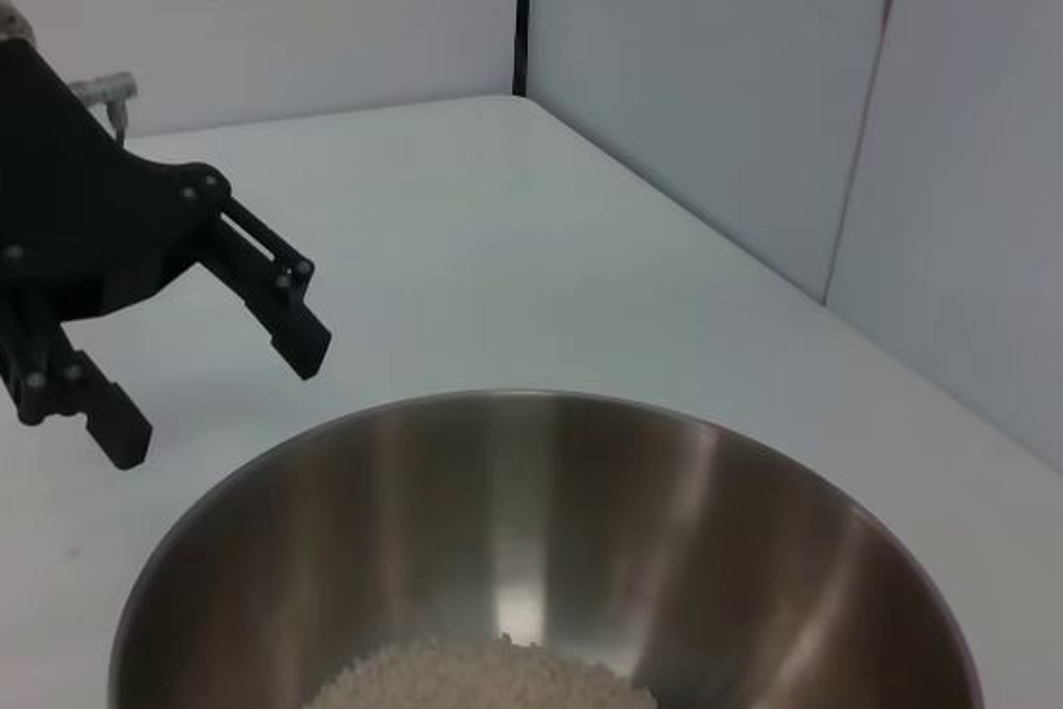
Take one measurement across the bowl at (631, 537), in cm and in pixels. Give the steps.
Real size ≈ 21.5 cm
Edges: (125, 615), (949, 615)
Size in the image = 949 − 125 = 824 px
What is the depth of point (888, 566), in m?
0.328
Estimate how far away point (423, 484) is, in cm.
39.2
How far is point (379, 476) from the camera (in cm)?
38.4
